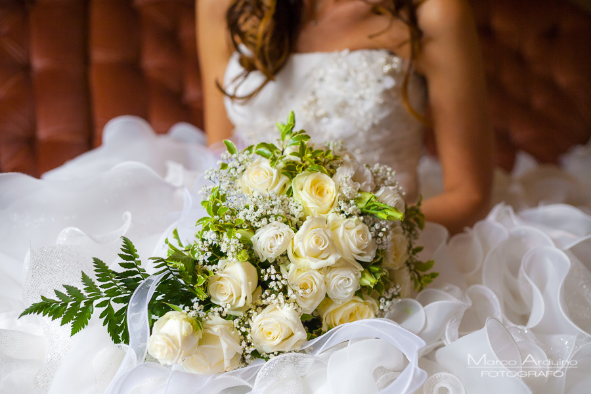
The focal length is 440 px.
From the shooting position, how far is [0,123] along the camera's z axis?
1.57m

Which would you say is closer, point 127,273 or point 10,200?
point 127,273

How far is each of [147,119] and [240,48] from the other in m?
0.61

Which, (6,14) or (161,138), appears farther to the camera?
(6,14)

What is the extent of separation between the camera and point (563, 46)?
6.15 feet

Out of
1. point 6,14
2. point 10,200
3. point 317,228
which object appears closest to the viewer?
point 317,228

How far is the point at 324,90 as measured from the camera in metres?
1.17

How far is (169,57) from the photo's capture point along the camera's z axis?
1752 mm

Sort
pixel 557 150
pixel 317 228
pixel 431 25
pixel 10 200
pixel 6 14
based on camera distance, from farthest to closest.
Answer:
pixel 557 150, pixel 6 14, pixel 431 25, pixel 10 200, pixel 317 228

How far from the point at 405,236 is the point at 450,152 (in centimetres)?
56

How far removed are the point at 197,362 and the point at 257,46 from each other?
0.90 meters

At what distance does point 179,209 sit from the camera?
35.8 inches

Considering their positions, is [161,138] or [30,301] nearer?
[30,301]

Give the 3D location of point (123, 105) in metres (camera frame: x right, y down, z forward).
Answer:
(-0.65, -0.35, 1.67)

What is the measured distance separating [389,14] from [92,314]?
1023 millimetres

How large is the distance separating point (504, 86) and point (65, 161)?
5.98ft

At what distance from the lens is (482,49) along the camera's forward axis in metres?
1.90

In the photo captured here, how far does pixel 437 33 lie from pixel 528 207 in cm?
63

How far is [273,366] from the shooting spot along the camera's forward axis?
23.3 inches

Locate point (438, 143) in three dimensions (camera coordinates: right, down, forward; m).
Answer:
(0.40, -0.15, 1.24)

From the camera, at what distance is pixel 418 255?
90cm

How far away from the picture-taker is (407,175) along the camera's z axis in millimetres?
1281

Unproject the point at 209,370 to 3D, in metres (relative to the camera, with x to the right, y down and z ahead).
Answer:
(-0.11, 0.23, 0.58)
